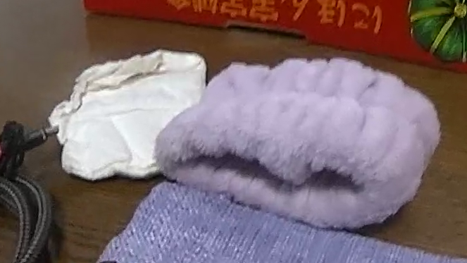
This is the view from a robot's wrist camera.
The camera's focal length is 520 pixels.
Q: If the robot kept only the left half of the image, would the fluffy headband still be visible?
A: no
Q: Would nudging the camera rightward bring the fluffy headband closer to the middle of the view?
A: yes
